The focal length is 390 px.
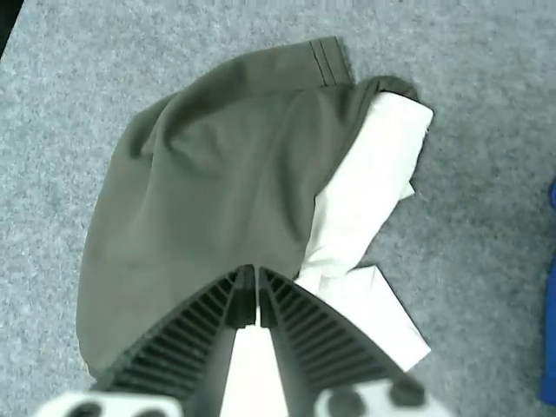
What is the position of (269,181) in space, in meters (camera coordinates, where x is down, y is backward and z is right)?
(-0.018, -0.253, -0.004)

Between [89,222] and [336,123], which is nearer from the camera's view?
[336,123]

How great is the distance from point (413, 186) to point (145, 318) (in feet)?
0.68

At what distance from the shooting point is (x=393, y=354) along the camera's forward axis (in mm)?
271

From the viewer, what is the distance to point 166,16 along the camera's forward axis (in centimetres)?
32.8

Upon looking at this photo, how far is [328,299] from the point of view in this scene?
25.7 cm

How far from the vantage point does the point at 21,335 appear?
0.32 meters

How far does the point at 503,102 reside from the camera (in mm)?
279

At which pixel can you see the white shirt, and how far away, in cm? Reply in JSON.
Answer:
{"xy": [373, 182], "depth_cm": 26.5}

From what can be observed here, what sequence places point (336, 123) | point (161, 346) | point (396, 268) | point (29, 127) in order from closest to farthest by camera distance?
point (161, 346), point (336, 123), point (396, 268), point (29, 127)

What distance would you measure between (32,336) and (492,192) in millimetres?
372

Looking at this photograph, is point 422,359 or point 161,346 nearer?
point 161,346

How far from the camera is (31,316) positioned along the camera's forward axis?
0.32 m

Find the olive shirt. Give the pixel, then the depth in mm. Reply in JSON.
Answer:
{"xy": [201, 192], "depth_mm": 257}

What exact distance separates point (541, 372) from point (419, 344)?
81 mm

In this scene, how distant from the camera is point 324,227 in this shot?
27.6 centimetres

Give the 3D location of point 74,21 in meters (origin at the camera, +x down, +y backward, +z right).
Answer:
(-0.163, -0.342, -0.176)

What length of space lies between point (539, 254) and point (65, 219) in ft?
1.18

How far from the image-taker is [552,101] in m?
0.28
